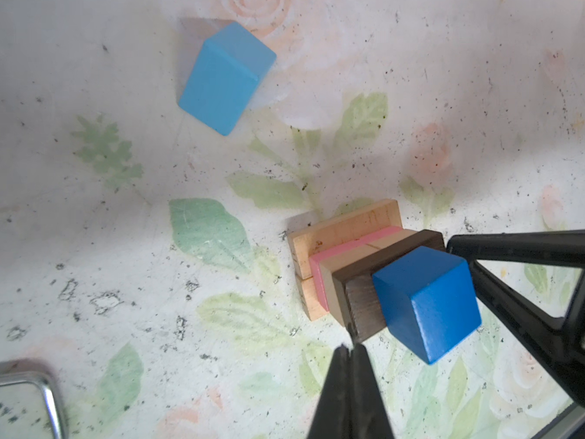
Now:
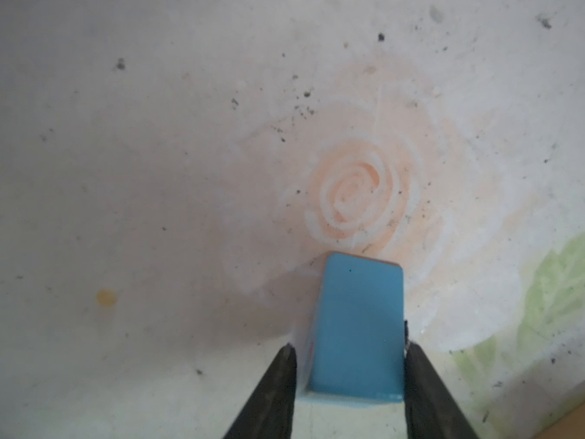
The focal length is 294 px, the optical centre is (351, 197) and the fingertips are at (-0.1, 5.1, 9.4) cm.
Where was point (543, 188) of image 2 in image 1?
[362, 54]
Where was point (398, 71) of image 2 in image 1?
out of view
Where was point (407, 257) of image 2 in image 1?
[277, 50]
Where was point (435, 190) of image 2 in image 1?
[303, 21]
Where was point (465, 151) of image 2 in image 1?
[324, 9]
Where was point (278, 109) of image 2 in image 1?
out of view
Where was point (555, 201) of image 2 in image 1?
[367, 66]
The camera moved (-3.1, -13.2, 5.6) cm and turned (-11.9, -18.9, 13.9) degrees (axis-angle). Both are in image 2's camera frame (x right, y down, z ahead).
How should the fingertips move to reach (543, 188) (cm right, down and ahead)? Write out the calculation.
Same point in image 1: (362, 54)
Lens distortion: small
Without the rotation = (362, 54) rotated by (11.9, 18.9, -13.9) degrees = (421, -53)
Shift in y = -53 - 188 = -241 px
Pixels from centre = -53 - 197 = -250 px
Depth = (focal length * move down - pixels from centre * move ahead) / shift = (294 * (-13.2) - (-250) * 5.6) / (-241) = (-3880.8 - (-1400)) / (-241) = -2480.8 / (-241) = 10.3 cm
Right of the camera = (x - centre x) * depth / focal length = (543 - 351) * 10.3 / 294 = 6.7 cm
Down from the camera = (y - centre y) * depth / focal length = (188 - 197) * 10.3 / 294 = -0.3 cm
Offset = (right, down, depth) - fingertips = (6.7, -0.3, 10.3) - (-0.1, 5.1, 9.4) = (6.8, -5.4, 0.9) cm
Between the fingers? no
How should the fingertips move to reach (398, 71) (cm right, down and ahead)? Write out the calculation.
Same point in image 1: out of view, so can't triangulate
Depth ~ 9.8 cm
Right of the camera ~ 1.6 cm
Down from the camera ~ -3.9 cm
Offset = (right, down, depth) - fingertips = (1.6, -3.9, 9.8) - (-0.1, 5.1, 9.4) = (1.7, -9.0, 0.4) cm
Between the fingers? no
